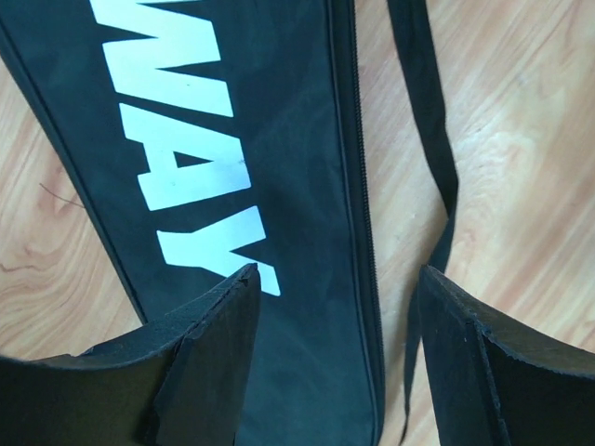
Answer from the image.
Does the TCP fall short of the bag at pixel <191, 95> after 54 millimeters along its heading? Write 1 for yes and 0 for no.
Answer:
1
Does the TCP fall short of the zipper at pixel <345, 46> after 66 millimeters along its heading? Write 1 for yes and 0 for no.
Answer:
1
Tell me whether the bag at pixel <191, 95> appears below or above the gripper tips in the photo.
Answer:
In the photo, the bag at pixel <191, 95> is above the gripper tips.
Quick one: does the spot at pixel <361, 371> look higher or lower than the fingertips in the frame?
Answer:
In the frame, the spot at pixel <361, 371> appears lower than the fingertips.
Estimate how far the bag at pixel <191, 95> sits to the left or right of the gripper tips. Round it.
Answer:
Should be 7 centimeters left.
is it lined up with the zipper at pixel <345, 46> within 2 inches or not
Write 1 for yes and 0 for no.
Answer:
1
